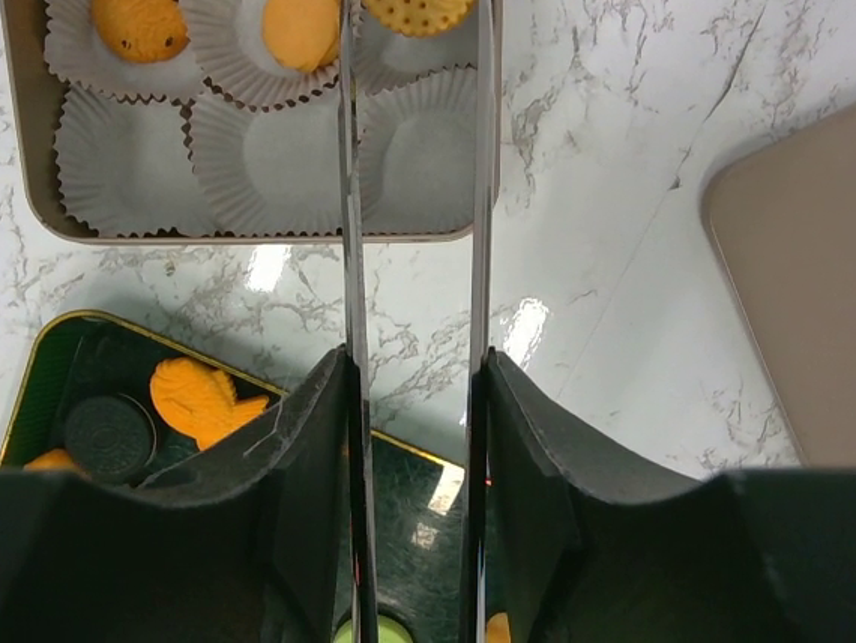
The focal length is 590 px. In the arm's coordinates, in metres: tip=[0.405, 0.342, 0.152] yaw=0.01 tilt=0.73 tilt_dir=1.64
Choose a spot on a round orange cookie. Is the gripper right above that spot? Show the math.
Round orange cookie: pixel (138, 23)
Going straight down, the gripper lands at: (433, 288)
Error right in the picture: about -0.129 m
Error up in the picture: about 0.120 m
Picture right, in the arm's axes = (cos(yaw), sin(yaw)) = (cos(0.01), sin(0.01)) = (1.000, 0.010)
Picture up, in the arm's axes = (-sin(yaw), cos(yaw)) = (-0.010, 1.000)
Move = error right * picture right + error up * picture up = -0.129 * (1.000, 0.010) + 0.120 * (-0.010, 1.000) = (-0.130, 0.119) m
New position = tip + move = (0.405, 0.342) + (-0.130, 0.119) = (0.275, 0.461) m
Length of the move = sqrt((-0.130)^2 + 0.119^2) = 0.176 m
Lined up (within 0.02 m)? 0.176 >= 0.02, so no
